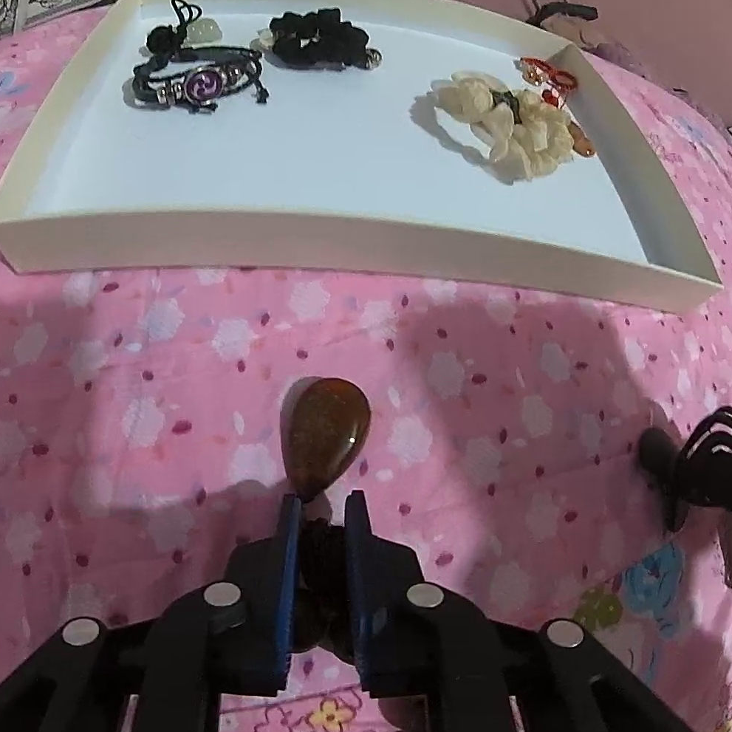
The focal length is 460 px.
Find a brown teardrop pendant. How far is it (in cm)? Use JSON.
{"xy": [331, 414], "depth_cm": 13.8}
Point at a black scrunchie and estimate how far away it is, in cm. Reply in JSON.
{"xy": [315, 34], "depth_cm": 21.8}
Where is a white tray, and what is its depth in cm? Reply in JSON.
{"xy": [343, 174], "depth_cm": 18.2}
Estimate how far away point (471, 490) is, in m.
0.143
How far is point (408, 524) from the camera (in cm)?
13.7
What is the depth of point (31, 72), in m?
0.188
